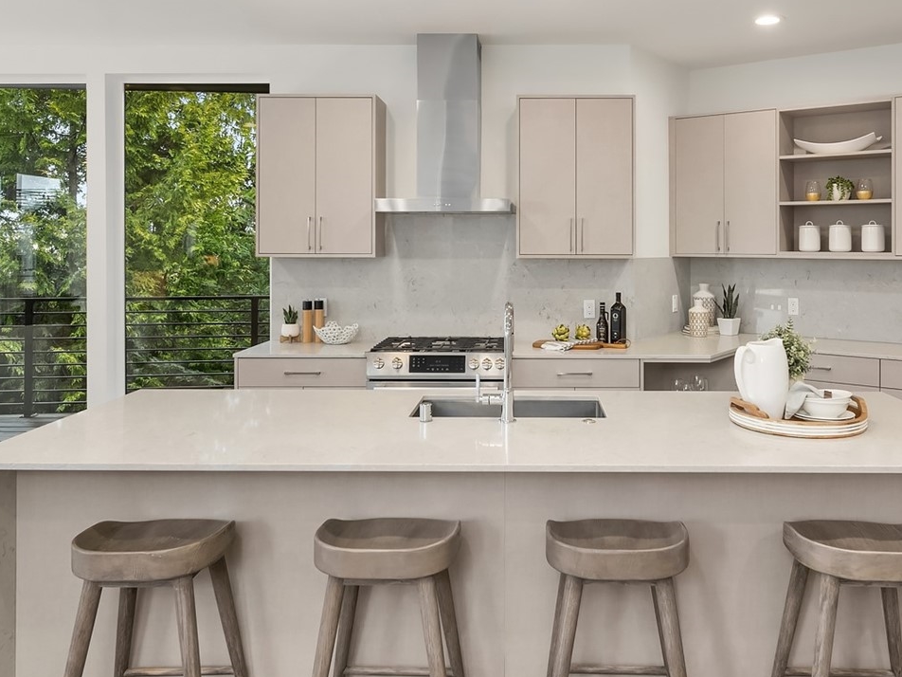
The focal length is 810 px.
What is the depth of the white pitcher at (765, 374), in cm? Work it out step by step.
Edge pixels: (773, 338), (773, 419)
True size ≈ 23.1 cm
Apparent size = 419 - 338 = 81 px
Distance from the camera = focal length · true size / apparent size = 810 · 23.1 / 81 = 231.0 cm
